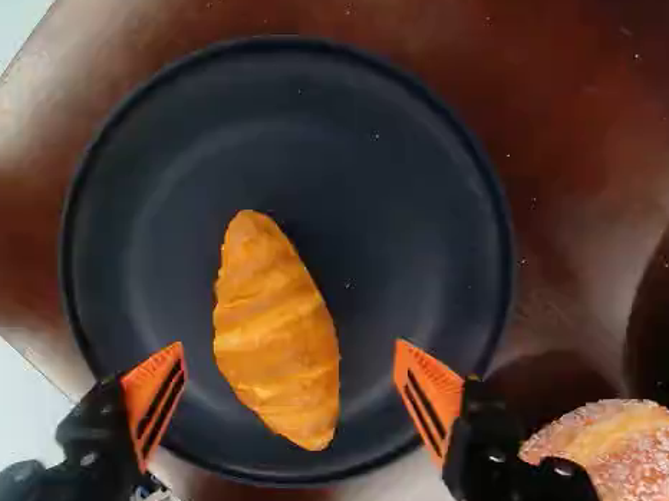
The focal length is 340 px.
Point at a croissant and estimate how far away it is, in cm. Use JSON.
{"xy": [277, 349], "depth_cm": 17.1}
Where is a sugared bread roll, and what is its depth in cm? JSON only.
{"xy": [651, 465], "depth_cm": 16.4}
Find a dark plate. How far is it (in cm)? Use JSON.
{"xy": [309, 134], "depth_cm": 18.6}
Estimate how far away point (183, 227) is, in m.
0.205
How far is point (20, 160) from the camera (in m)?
0.207
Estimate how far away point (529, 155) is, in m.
0.184
